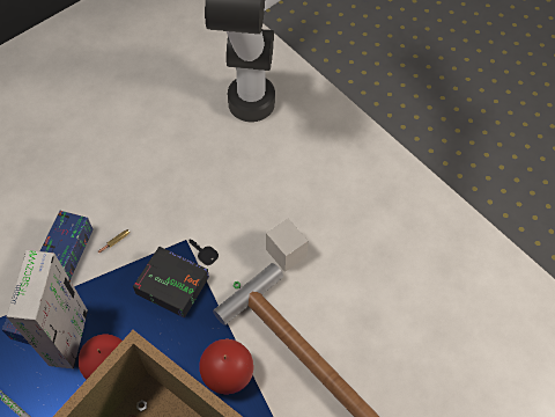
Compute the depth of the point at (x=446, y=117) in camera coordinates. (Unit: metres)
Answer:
2.167
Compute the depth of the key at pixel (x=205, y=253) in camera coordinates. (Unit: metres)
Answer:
1.028
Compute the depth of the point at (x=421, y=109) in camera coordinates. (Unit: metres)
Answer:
2.182
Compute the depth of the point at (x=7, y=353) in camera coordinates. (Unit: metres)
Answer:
0.946
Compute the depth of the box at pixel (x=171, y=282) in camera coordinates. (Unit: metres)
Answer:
0.976
